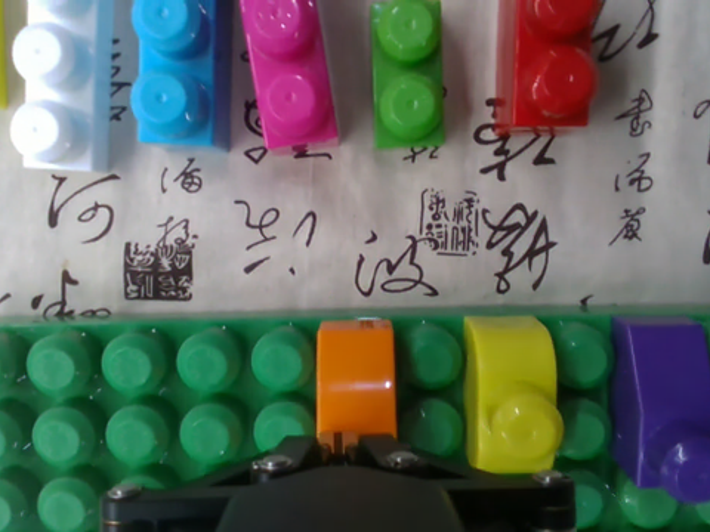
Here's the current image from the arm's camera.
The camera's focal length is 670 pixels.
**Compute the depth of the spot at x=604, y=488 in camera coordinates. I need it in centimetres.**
28.9 cm

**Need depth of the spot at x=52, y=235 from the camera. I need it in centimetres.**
31.4 cm

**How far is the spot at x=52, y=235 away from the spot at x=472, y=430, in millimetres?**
211 mm

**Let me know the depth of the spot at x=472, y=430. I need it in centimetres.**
27.6 cm

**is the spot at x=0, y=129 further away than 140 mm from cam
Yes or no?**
yes

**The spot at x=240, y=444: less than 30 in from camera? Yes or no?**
yes

